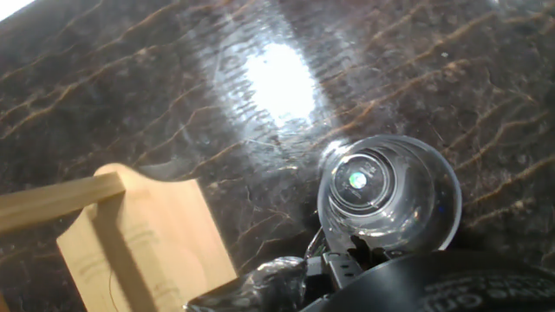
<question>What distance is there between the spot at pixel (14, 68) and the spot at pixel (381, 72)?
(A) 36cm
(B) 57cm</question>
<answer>A</answer>
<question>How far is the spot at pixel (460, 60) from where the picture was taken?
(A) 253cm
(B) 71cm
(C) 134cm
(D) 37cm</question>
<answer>D</answer>
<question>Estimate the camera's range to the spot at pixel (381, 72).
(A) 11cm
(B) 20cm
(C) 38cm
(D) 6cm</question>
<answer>C</answer>
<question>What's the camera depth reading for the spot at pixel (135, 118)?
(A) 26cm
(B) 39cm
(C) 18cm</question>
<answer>B</answer>
